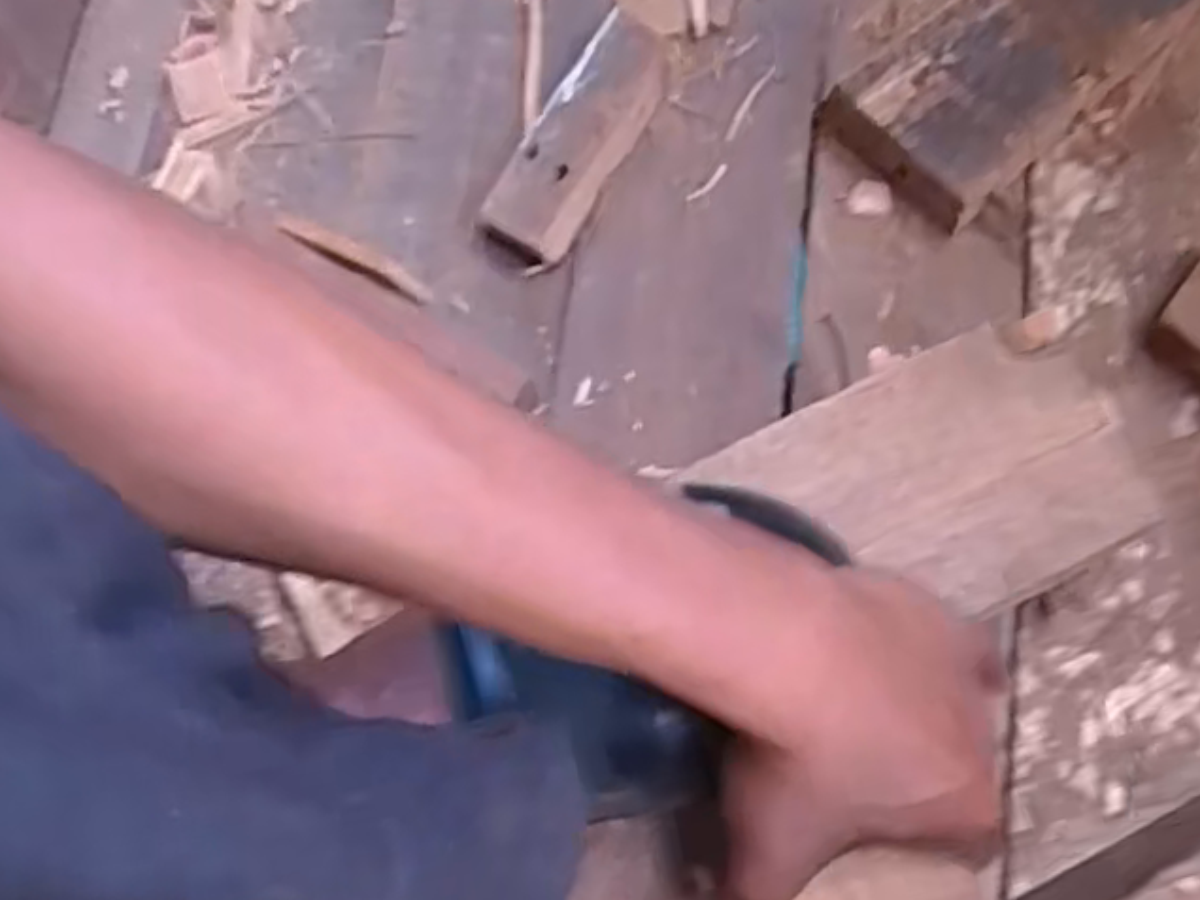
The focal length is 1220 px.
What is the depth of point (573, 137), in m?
0.564
